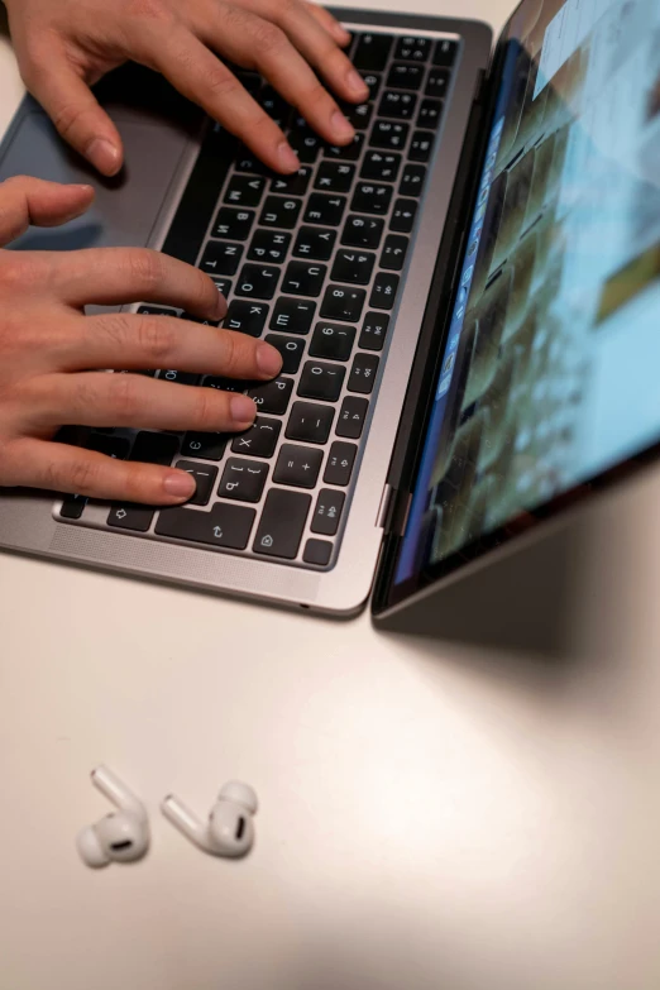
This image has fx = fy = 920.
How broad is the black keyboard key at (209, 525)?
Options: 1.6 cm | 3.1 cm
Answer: 1.6 cm
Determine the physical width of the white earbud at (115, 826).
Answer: 2.2 cm.
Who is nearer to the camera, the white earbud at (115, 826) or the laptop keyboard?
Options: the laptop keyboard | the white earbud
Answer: the white earbud
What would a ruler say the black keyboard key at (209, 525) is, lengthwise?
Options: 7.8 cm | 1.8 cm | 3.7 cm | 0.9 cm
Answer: 3.7 cm
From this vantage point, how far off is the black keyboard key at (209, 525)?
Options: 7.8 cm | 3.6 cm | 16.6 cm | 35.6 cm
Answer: 35.6 cm
